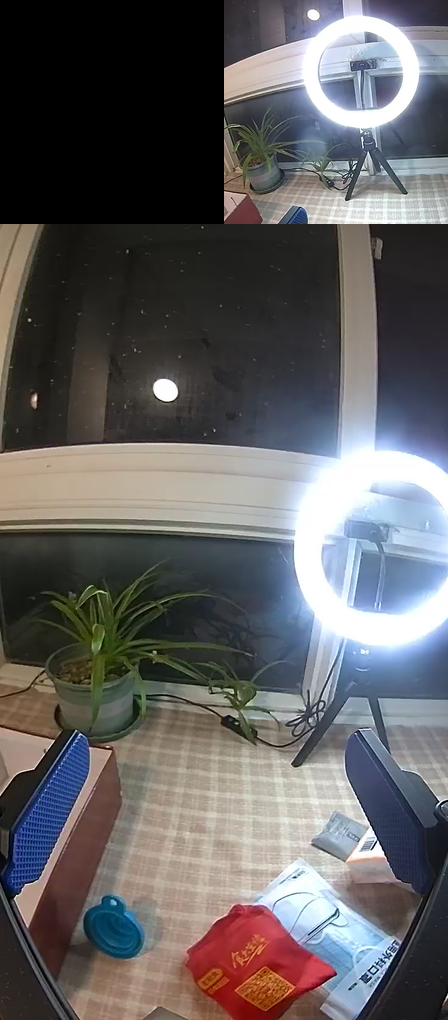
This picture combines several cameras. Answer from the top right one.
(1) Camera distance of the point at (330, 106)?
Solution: 47.5 cm
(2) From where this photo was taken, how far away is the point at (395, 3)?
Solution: 49.6 cm
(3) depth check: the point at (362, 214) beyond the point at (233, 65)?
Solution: No
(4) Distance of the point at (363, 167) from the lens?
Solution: 65.4 cm
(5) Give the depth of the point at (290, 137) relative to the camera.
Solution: 74.1 cm
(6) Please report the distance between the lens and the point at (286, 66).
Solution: 60.4 cm
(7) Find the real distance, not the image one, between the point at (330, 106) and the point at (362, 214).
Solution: 28.7 cm
